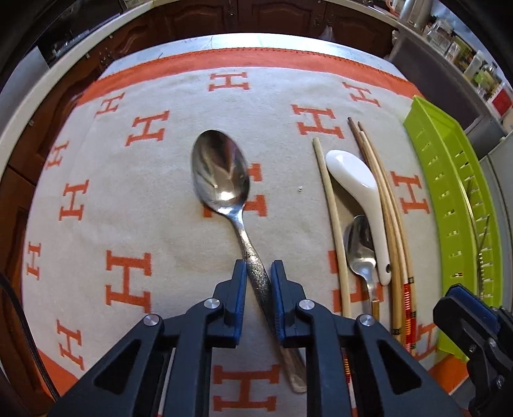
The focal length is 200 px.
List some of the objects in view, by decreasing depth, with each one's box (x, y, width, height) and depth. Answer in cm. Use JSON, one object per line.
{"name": "large metal spoon", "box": [191, 130, 116, 263], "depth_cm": 14.2}
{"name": "white ceramic spoon", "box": [325, 150, 66, 135], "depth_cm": 13.8}
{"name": "small metal spoon", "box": [345, 215, 34, 106], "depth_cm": 13.0}
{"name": "wooden chopstick", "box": [313, 137, 38, 181], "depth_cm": 12.6}
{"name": "wooden chopstick", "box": [358, 122, 58, 233], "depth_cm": 11.8}
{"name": "wooden chopstick", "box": [348, 117, 56, 225], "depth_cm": 11.8}

